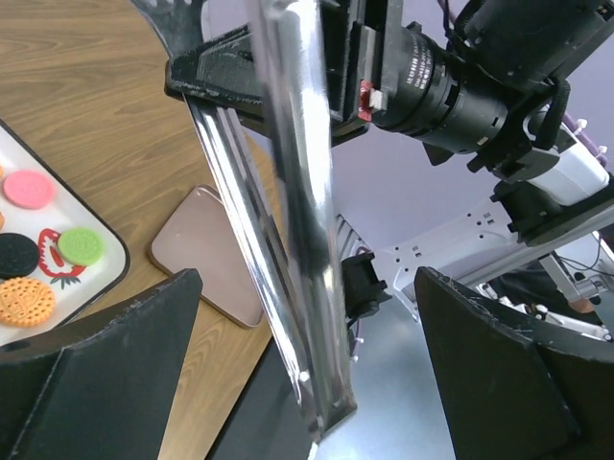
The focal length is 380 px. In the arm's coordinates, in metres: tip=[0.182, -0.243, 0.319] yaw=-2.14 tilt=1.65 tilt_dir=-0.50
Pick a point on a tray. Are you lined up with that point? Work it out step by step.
Tray: at (78, 287)
Going straight down, the gripper lands at: (56, 451)
Gap right in the picture ≈ -0.046 m (as if seen from straight overhead; perspective puts the point's pixel right of the landing spot)
Gap up in the picture ≈ 0.144 m
Picture right, in the arm's axes = (cos(yaw), sin(yaw)) = (cos(-2.14), sin(-2.14)) = (-0.539, -0.842)
Picture up, in the arm's axes = (-sin(yaw), cos(yaw)) = (0.842, -0.539)
Move = gap right × picture right + gap up × picture up = -0.046 × (-0.539, -0.842) + 0.144 × (0.842, -0.539) = (0.146, -0.039) m
New position = tip + move = (0.182, -0.243) + (0.146, -0.039) = (0.328, -0.282) m
Length of the move = √(0.146² + (-0.039)²) = 0.151 m
Lined up (within 0.02 m)? 0.151 ≥ 0.02, so no
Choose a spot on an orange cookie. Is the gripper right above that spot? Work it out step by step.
Orange cookie: at (26, 299)
Going straight down, the gripper lands at: (56, 451)
Gap right in the picture ≈ -0.080 m
Gap up in the picture ≈ 0.106 m
Picture right, in the arm's axes = (cos(yaw), sin(yaw)) = (cos(-2.14), sin(-2.14)) = (-0.539, -0.842)
Picture up, in the arm's axes = (-sin(yaw), cos(yaw)) = (0.842, -0.539)
Move = gap right × picture right + gap up × picture up = -0.080 × (-0.539, -0.842) + 0.106 × (0.842, -0.539) = (0.132, 0.010) m
New position = tip + move = (0.182, -0.243) + (0.132, 0.010) = (0.314, -0.233) m
Length of the move = √(0.132² + 0.010²) = 0.132 m
Lined up (within 0.02 m)? 0.132 ≥ 0.02, so no
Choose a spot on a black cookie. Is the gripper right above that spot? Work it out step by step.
Black cookie: at (20, 254)
Going straight down, the gripper lands at: (56, 451)
Gap right in the picture ≈ -0.105 m
Gap up in the picture ≈ 0.145 m
Picture right, in the arm's axes = (cos(yaw), sin(yaw)) = (cos(-2.14), sin(-2.14)) = (-0.539, -0.842)
Picture up, in the arm's axes = (-sin(yaw), cos(yaw)) = (0.842, -0.539)
Move = gap right × picture right + gap up × picture up = -0.105 × (-0.539, -0.842) + 0.145 × (0.842, -0.539) = (0.179, 0.010) m
New position = tip + move = (0.182, -0.243) + (0.179, 0.010) = (0.361, -0.233) m
Length of the move = √(0.179² + 0.010²) = 0.179 m
Lined up (within 0.02 m)? 0.179 ≥ 0.02, so no
